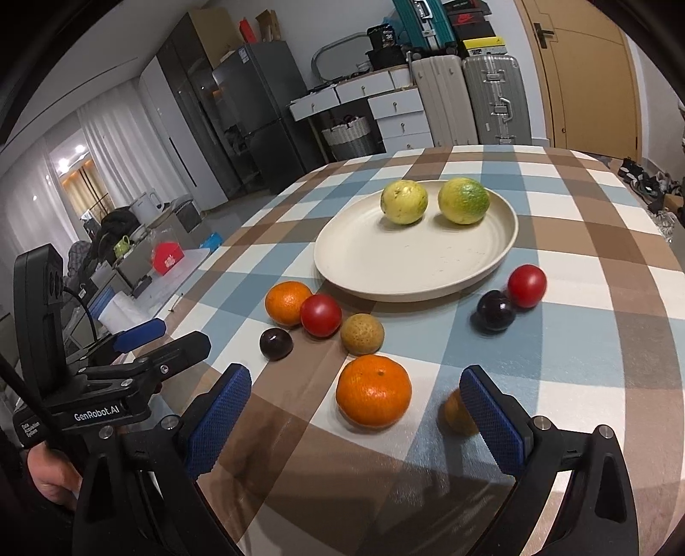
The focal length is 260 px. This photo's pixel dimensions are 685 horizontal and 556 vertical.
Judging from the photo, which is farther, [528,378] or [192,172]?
[192,172]

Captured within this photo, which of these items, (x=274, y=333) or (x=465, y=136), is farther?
(x=465, y=136)

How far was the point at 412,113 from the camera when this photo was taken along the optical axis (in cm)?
135.7

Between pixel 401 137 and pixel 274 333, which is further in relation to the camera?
pixel 401 137

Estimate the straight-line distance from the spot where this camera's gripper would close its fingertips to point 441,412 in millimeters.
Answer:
57

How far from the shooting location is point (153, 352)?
11.8 cm

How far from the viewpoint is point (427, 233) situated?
0.841ft

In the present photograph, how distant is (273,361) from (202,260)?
0.678 meters

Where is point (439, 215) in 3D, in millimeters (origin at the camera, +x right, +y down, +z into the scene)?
(93, -89, 272)

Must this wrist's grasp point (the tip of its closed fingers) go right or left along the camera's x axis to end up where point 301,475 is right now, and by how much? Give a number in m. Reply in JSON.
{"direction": "left", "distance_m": 0.034}

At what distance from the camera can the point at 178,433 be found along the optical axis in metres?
0.061

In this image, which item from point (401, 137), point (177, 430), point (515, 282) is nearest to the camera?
point (177, 430)

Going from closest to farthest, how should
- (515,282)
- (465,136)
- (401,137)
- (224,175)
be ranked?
(515,282)
(465,136)
(401,137)
(224,175)

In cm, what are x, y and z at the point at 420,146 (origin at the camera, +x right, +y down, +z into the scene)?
(43.8, -101.2, 152.5)

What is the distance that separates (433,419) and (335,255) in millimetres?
187

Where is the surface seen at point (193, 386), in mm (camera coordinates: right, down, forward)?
(-159, 88, 212)

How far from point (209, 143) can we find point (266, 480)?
313.8cm

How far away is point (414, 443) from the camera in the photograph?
0.127 meters

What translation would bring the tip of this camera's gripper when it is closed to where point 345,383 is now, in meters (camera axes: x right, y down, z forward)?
(-0.006, 0.009, 0.003)

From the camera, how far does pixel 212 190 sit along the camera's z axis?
2753mm

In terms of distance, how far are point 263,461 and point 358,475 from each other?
66 millimetres

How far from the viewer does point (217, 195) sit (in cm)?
278.7

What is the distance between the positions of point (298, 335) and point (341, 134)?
1.850 metres

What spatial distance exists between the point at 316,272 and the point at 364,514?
0.748 feet

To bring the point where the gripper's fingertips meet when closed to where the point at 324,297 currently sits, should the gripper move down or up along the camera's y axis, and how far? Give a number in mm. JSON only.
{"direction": "up", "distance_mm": 35}

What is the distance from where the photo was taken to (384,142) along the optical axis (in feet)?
5.275

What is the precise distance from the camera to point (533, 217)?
228 millimetres
